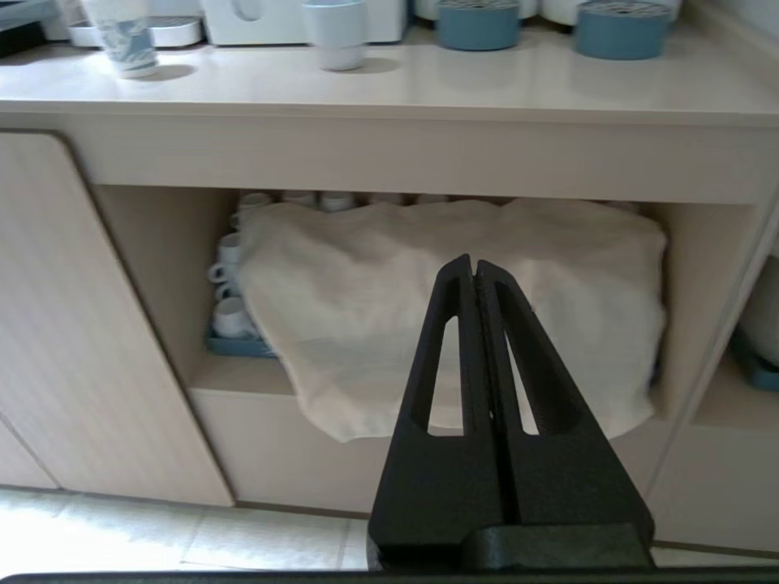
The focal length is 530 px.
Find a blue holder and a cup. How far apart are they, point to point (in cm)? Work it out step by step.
Blue holder: pixel (620, 27), depth ≈ 66.3 cm
Cup: pixel (346, 55), depth ≈ 65.4 cm
Offset in the image plane ≈ 34.5 cm
Depth offset = 66.3 − 65.4 = 0.9 cm
Straight-line distance = √(offset in the image plane² + depth offset²) = √(34.5² + 0.9²) = 34.5 cm
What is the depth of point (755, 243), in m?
0.625
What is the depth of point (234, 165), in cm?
63.2
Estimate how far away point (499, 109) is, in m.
0.553
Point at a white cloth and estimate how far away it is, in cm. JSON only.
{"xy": [339, 268], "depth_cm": 88.6}
